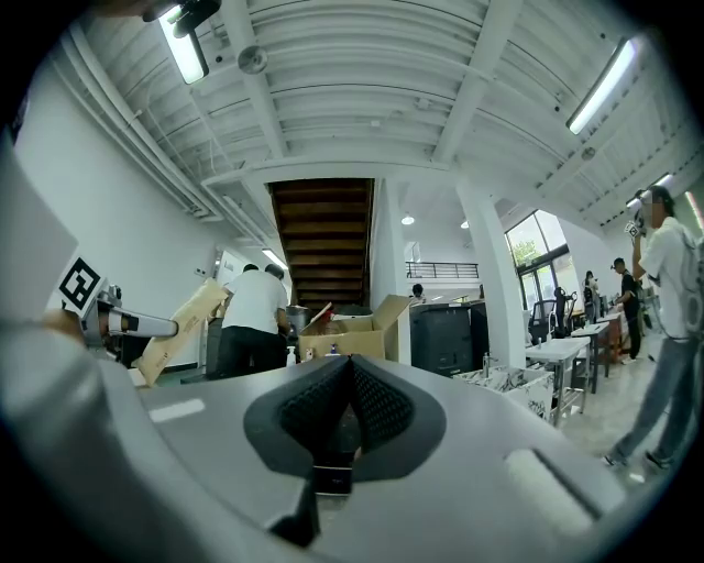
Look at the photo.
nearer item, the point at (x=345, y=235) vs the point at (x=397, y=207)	The point at (x=397, y=207)
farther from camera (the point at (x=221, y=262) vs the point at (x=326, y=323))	The point at (x=221, y=262)
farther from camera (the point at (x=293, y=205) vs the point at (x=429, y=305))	The point at (x=293, y=205)
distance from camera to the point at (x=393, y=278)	138 centimetres
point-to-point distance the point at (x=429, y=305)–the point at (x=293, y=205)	198 centimetres
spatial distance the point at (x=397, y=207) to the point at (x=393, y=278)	71 centimetres
